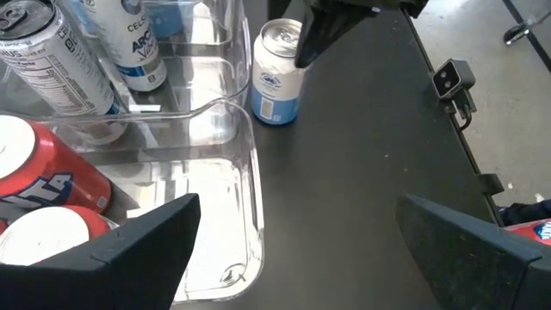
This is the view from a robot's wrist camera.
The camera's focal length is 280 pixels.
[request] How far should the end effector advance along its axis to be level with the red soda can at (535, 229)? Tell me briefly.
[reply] Roughly 11.1 cm.
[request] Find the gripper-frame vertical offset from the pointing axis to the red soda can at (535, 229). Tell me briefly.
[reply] Shift 8.6 cm down.
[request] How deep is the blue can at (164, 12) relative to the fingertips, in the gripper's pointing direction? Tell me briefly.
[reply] Approx. 32.3 cm.
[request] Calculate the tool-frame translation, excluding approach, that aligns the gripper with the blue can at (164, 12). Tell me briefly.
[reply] Go 16.6 cm to the left and 11.3 cm up.
